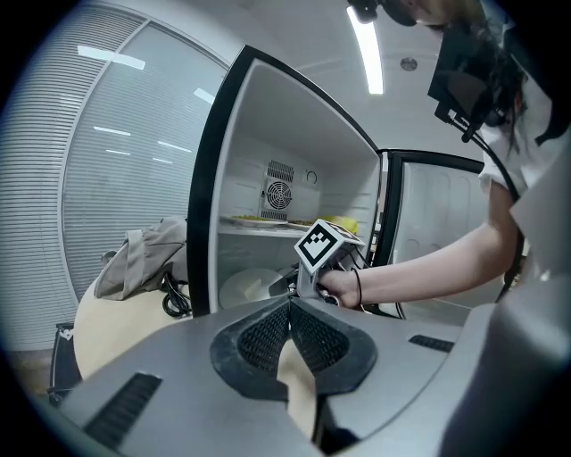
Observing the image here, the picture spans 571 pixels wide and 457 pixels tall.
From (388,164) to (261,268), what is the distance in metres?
0.464

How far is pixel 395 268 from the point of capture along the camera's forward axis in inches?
6.11

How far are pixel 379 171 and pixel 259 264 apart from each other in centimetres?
43.6

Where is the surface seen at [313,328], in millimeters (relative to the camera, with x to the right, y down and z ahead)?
(17, 64, 75)

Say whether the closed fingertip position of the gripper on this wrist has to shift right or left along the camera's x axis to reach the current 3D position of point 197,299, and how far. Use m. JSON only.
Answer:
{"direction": "left", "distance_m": 0.109}

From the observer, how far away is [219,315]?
0.072 meters

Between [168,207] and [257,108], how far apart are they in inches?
40.72

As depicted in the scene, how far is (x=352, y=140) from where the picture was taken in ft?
0.856

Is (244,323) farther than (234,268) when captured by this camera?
No

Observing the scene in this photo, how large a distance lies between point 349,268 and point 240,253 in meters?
0.273

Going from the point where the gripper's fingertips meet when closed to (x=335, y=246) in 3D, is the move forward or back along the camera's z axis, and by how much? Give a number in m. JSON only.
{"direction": "forward", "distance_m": 0.060}

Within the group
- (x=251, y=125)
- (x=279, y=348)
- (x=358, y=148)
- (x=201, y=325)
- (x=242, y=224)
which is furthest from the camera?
(x=358, y=148)

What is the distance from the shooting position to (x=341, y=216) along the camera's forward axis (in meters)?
0.409

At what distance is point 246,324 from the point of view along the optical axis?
2.54 inches

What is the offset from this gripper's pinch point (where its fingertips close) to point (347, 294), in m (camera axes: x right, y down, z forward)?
(0.078, 0.040, 0.063)

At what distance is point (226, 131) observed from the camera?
11.3cm

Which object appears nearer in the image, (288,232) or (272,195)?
(288,232)

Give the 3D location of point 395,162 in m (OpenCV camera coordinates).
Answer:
(0.282, -0.176, 0.273)

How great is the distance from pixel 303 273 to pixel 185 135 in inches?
49.67

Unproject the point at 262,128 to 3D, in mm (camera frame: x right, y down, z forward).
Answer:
(-55, -228, 261)

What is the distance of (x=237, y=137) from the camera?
280mm

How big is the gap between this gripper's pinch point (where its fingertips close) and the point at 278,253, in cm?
31.8

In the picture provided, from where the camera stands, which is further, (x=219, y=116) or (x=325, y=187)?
(x=325, y=187)

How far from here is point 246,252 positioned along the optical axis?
1.198 feet

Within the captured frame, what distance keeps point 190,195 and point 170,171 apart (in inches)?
42.30

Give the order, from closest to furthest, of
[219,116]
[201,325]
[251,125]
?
[201,325], [219,116], [251,125]

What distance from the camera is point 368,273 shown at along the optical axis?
0.553 ft
